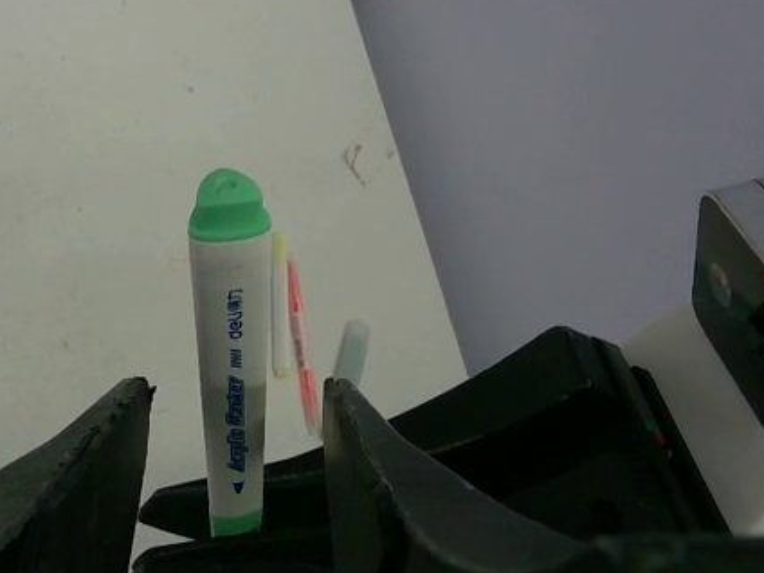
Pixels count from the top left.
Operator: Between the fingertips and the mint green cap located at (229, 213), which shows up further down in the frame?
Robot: the fingertips
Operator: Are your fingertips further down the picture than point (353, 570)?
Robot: no
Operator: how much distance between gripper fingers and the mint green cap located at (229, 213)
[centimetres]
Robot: 5.0 cm
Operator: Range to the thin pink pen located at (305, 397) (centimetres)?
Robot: 57.7 cm
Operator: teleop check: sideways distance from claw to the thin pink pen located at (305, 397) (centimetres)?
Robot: right: 2.8 cm
